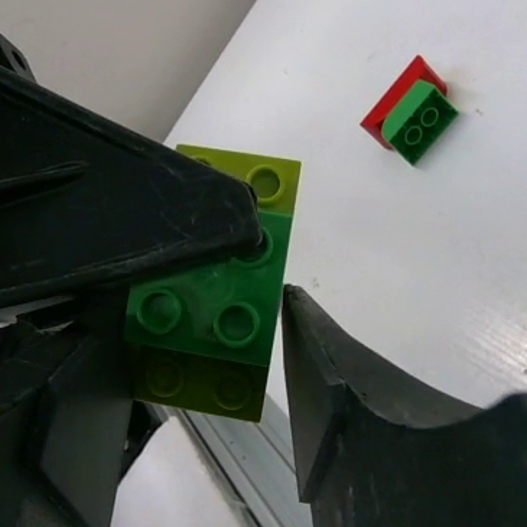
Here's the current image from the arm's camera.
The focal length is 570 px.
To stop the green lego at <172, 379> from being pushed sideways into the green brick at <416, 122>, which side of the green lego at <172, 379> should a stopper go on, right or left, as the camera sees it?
Right
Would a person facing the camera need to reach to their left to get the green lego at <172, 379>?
No
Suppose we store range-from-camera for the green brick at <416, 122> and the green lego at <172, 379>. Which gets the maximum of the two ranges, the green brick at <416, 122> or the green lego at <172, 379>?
The green brick
